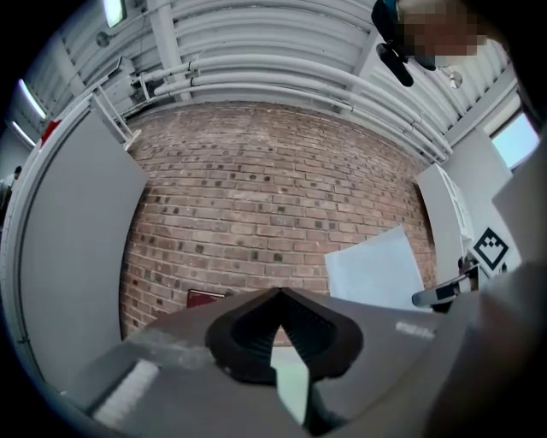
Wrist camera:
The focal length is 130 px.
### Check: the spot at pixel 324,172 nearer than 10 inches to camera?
No

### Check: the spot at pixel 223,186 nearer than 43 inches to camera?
Yes

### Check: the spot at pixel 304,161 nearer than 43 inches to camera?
Yes

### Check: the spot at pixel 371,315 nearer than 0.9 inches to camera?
No

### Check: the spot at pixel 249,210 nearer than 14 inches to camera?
No

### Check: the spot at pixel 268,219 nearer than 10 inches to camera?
No

